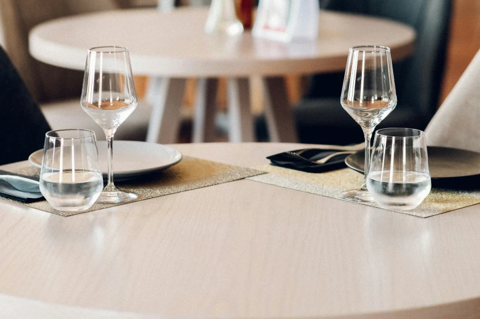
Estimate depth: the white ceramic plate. Around 1.75 m.
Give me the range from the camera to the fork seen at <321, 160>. Around 1.77 m.
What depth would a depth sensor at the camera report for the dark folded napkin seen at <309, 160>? Around 1.74 m.
